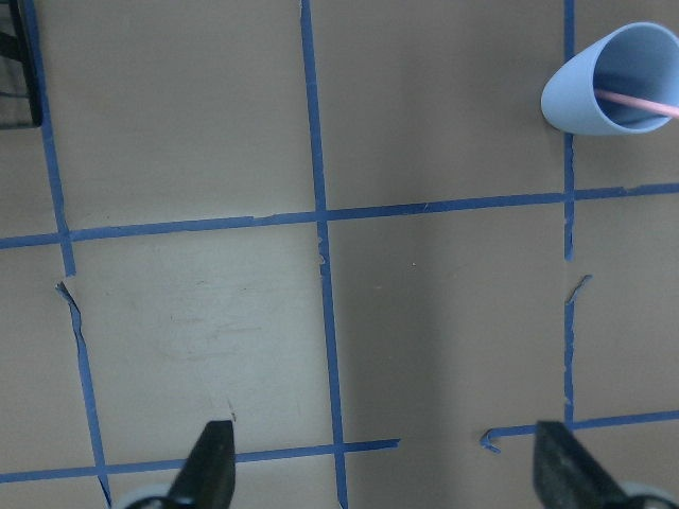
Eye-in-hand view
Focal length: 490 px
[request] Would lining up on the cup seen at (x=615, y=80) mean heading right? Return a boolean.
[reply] True
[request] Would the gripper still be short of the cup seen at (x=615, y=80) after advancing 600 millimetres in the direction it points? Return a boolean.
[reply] False
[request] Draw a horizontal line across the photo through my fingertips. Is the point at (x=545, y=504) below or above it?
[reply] Below
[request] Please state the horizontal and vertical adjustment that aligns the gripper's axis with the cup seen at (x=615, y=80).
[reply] Right: 225 millimetres, then up: 180 millimetres
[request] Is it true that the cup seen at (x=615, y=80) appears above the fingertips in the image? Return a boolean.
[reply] True
